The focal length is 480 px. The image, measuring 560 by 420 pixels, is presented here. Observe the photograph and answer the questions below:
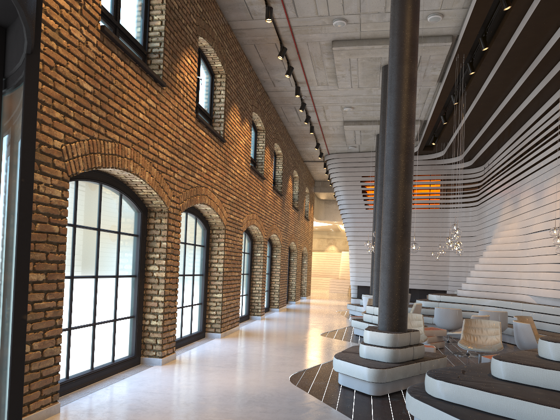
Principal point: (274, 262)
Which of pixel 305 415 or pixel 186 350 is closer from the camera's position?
pixel 305 415

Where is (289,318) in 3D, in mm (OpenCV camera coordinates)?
(443, 1648, 14092)

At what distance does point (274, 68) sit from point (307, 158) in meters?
9.22

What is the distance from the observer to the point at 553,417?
11.2 feet

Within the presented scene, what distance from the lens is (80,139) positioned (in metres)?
4.72

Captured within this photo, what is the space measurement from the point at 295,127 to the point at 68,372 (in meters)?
12.4

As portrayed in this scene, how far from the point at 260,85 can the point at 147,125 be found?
22.3ft

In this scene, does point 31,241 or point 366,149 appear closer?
point 31,241

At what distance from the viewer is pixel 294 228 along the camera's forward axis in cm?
1895

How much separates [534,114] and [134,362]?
10.7 meters

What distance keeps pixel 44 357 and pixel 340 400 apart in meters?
3.10

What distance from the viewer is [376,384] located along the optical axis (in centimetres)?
562

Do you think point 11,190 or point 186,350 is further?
point 186,350

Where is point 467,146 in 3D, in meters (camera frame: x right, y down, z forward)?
(6.42, -3.84, 15.99)

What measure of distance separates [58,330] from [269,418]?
2153mm

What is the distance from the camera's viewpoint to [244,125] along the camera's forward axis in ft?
35.5

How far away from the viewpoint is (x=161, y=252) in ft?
22.6

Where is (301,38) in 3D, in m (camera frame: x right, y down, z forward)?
(0.55, -4.55, 9.79)

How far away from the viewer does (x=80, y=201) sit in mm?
5394

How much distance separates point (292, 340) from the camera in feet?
31.9

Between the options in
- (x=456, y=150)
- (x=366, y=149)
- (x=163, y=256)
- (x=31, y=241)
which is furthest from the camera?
(x=366, y=149)

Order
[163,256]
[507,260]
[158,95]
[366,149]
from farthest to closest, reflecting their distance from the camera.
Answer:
1. [366,149]
2. [507,260]
3. [163,256]
4. [158,95]

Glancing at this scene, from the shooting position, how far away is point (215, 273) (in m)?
9.69
